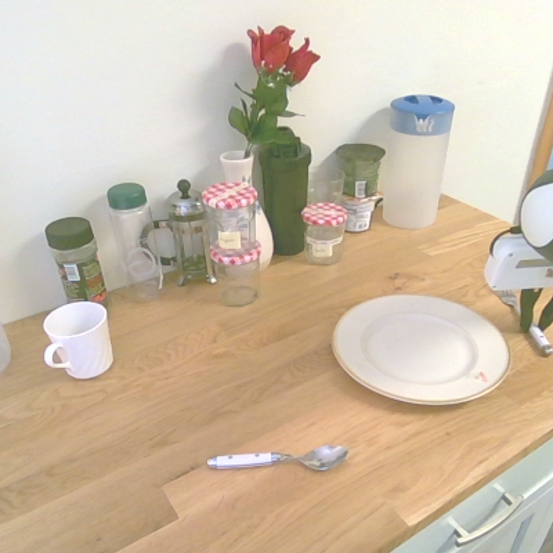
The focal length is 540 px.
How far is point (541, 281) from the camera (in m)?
0.754
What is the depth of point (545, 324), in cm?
83.2
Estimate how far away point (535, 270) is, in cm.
74.1
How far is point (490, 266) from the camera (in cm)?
74.7
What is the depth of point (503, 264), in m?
0.732
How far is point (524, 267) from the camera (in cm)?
73.7
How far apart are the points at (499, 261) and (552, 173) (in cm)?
18.3
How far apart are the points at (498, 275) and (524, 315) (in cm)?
10.9
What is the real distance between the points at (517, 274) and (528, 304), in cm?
7.3
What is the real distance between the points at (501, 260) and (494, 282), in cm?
3.7
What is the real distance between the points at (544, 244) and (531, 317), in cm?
26.6
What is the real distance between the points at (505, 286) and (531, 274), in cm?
3.7
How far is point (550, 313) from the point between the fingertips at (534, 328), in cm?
3.9
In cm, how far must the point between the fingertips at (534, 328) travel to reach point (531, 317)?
3.9
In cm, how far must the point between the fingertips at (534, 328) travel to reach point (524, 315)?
4.4
